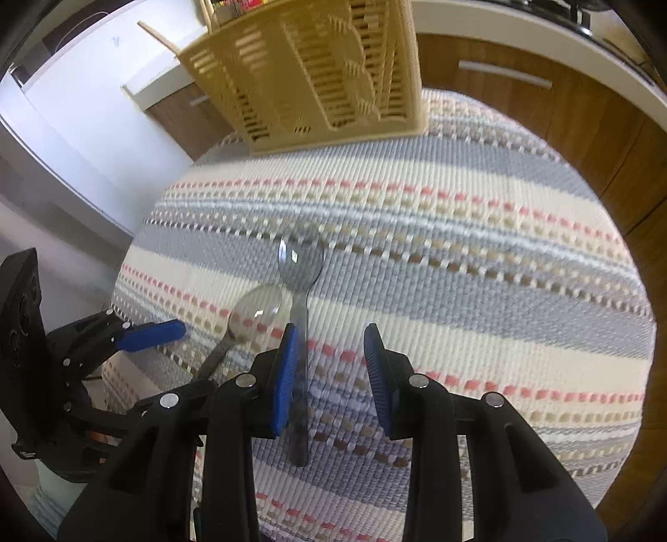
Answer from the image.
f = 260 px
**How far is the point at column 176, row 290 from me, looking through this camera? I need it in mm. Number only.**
216

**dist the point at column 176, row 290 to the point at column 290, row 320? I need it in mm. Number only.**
133

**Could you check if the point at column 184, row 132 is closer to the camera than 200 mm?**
nope

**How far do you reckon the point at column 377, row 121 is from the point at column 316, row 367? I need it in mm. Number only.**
198

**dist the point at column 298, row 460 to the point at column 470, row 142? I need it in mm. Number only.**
280

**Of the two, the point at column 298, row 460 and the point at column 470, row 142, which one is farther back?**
point at column 470, row 142

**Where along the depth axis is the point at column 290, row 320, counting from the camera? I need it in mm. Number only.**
169

